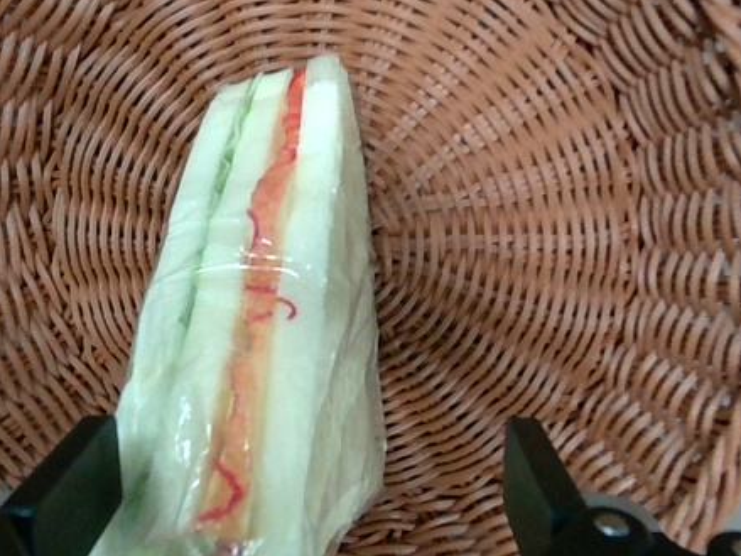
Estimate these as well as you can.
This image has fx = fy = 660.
Along the tool's pointing axis, how far past the tip is the basket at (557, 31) in cm? Answer in JSON.
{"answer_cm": 7.1}
The gripper needs to line up with the basket; what side-to-side move does that take in cm? Answer in JSON. Positive means right.
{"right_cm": 7.6}
